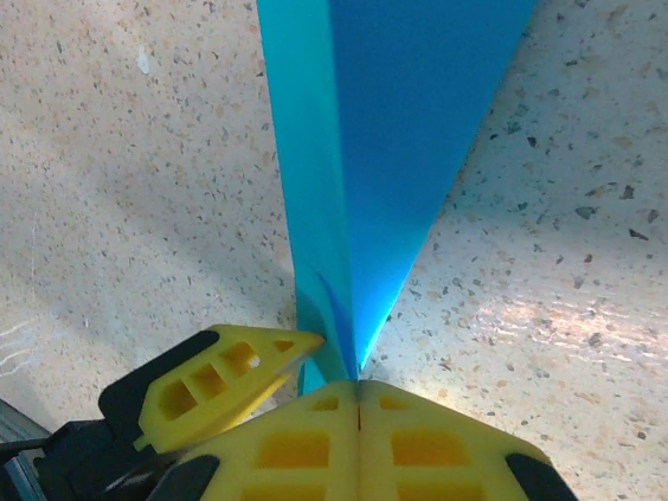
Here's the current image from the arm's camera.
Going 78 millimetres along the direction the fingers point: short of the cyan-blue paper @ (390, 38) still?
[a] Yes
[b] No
[b] No
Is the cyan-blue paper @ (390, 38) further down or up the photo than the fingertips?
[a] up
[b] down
[a] up
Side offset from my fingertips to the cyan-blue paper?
7 millimetres to the right.
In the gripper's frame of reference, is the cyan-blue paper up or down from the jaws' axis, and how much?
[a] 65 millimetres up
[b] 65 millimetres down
[a] 65 millimetres up
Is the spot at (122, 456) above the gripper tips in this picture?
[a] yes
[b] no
[b] no
